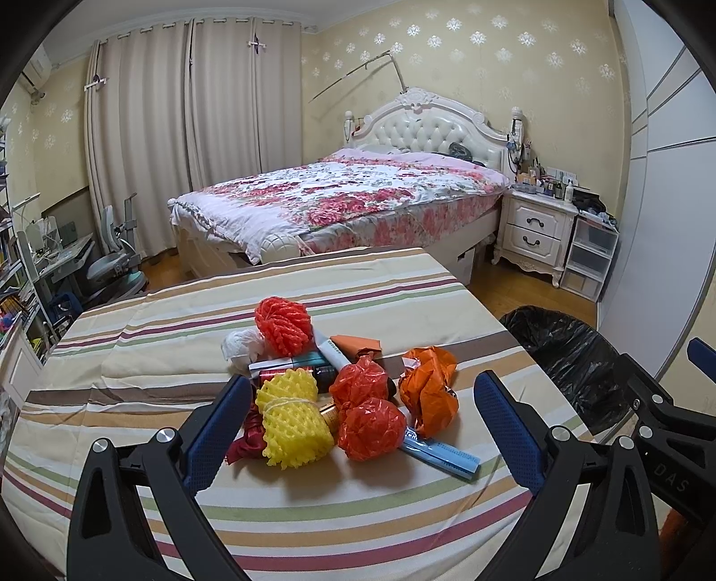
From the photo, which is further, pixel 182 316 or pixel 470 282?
pixel 470 282

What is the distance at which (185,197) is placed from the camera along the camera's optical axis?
1443 millimetres

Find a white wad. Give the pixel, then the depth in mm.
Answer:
[239,343], 259 mm

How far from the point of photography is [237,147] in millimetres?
2390

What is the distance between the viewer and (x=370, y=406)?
0.177 meters

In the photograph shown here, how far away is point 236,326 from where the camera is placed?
335 mm

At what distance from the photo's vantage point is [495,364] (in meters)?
0.261

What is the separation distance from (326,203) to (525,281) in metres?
1.498

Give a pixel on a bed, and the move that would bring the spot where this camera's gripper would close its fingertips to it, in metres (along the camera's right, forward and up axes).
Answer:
[339,200], offset (-0.072, 0.712, 0.355)

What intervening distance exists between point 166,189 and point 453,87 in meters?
2.842

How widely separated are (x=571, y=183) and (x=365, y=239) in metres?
1.779

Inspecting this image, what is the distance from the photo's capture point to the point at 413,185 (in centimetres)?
107.4

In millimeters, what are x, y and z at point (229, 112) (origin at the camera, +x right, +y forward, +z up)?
(-1382, 2124, 1964)

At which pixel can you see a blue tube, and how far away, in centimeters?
[442, 455], 17.9 centimeters

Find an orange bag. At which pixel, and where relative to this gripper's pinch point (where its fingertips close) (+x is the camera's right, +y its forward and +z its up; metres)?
(430, 393), offset (0.052, 0.064, -0.036)

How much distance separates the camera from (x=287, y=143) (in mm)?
2811

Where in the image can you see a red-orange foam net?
[283, 325]

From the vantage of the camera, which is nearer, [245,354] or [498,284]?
[245,354]

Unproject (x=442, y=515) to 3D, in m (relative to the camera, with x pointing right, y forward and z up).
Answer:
(0.057, 0.144, -0.152)

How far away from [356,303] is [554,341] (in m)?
0.374

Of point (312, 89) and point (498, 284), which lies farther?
point (312, 89)

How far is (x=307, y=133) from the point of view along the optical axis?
294.5 cm

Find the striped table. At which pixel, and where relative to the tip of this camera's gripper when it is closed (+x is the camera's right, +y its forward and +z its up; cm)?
(134, 358), offset (-31.3, 14.4, -4.5)
